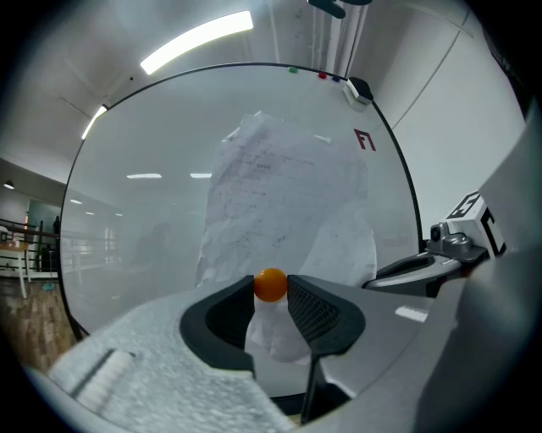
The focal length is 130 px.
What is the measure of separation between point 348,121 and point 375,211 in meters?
0.22

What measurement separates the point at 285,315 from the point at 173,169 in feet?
0.94

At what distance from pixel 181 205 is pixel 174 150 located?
0.11 metres

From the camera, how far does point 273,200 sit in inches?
6.90

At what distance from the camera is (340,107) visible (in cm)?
24.3

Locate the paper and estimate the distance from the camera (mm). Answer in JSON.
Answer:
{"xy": [279, 194], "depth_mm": 177}

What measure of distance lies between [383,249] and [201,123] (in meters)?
0.42

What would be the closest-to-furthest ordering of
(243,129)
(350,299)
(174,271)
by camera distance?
(350,299) → (174,271) → (243,129)

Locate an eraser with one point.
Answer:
[359,89]

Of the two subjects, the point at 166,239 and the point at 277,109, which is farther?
the point at 277,109

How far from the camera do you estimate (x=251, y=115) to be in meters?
0.21

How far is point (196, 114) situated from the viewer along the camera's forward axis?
0.666 ft

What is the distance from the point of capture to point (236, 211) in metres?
0.17

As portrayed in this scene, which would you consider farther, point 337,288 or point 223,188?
point 223,188

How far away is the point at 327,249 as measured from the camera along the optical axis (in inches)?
6.66

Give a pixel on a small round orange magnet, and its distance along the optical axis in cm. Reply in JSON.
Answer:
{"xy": [271, 284], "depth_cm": 9.8}

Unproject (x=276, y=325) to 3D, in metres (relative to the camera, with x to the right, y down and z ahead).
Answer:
(0.008, 0.151, 0.143)

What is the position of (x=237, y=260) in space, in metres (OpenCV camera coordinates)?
(-0.043, 0.060, 0.158)

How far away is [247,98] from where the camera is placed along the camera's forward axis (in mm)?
221

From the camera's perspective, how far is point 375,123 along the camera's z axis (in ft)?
0.82
